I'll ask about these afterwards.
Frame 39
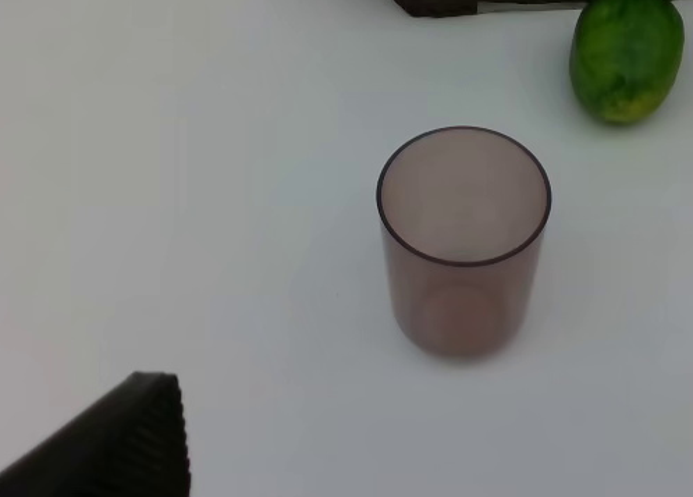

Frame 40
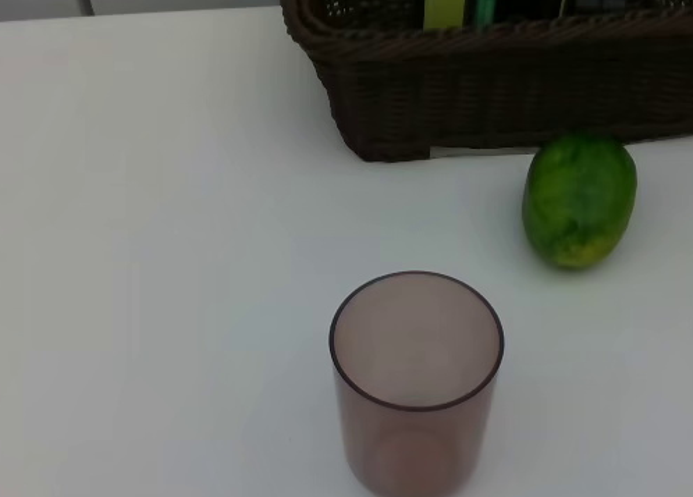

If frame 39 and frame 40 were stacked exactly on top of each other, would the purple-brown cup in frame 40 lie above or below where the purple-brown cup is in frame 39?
below

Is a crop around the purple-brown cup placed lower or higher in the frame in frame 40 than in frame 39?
lower

